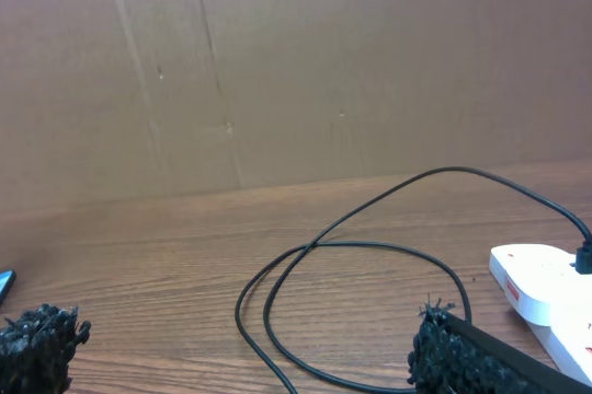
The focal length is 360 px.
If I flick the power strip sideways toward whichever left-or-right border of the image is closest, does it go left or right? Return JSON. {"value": "right"}
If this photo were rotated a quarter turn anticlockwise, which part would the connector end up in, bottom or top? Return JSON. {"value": "top"}
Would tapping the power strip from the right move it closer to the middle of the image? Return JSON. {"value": "yes"}
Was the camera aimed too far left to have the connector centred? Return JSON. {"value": "yes"}
